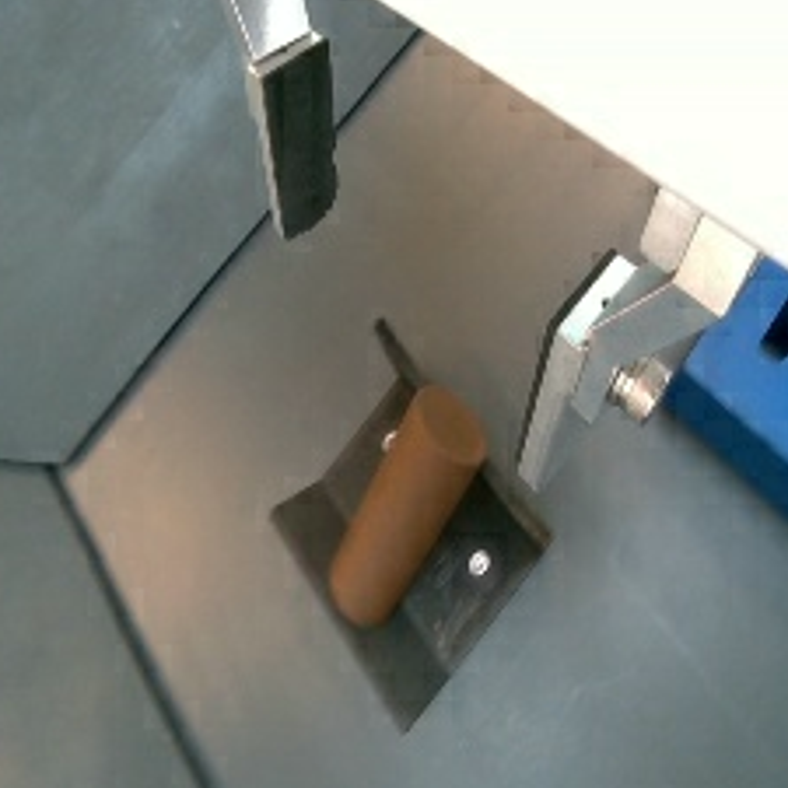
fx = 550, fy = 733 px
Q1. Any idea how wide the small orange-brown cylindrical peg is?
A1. 40 mm.

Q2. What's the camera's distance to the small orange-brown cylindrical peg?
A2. 255 mm.

